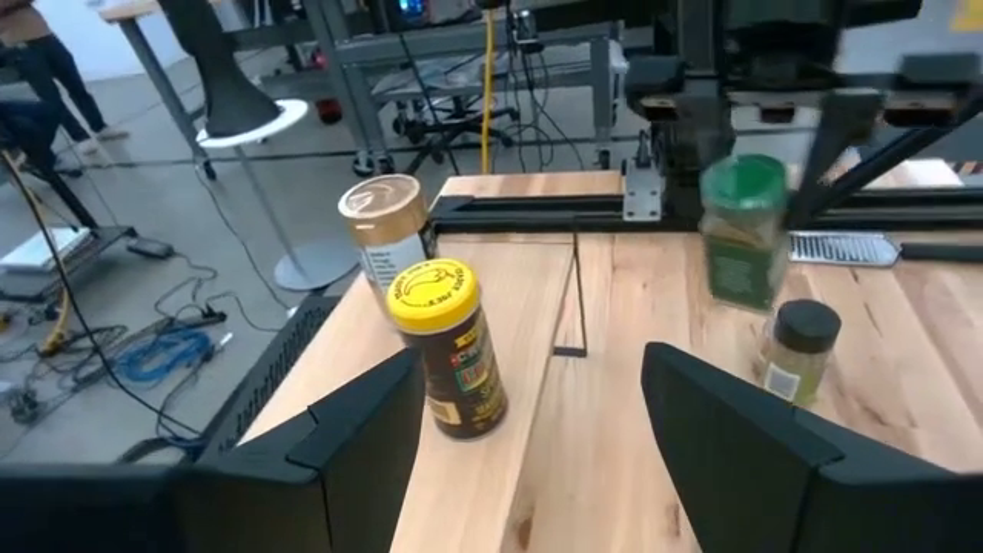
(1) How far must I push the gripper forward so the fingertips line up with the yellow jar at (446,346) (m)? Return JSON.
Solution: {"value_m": 0.135}
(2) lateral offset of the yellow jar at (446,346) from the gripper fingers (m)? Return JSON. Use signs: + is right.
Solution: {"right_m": -0.036}
